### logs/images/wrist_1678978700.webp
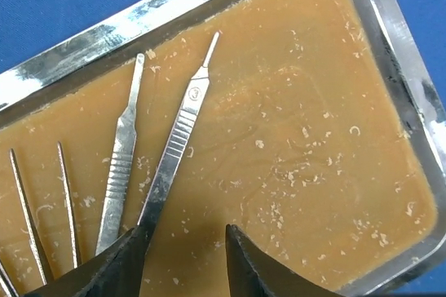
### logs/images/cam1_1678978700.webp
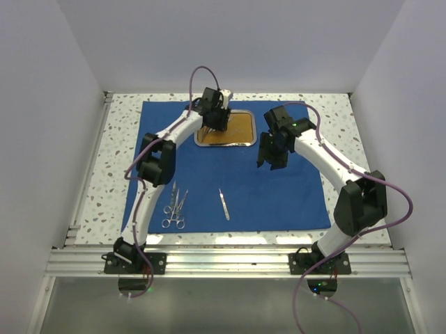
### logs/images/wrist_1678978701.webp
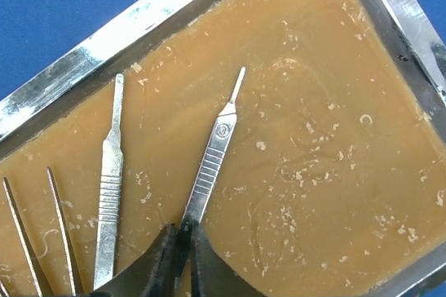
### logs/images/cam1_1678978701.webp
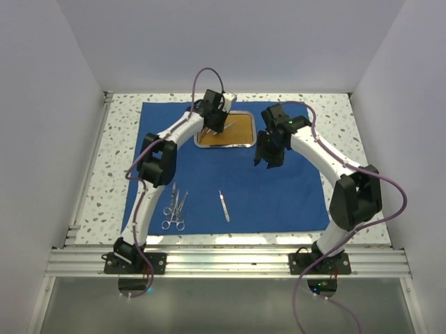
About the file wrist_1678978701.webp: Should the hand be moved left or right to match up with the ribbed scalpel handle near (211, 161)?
right
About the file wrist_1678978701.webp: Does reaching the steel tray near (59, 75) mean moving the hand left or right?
left
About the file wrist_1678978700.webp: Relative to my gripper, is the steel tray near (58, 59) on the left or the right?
left
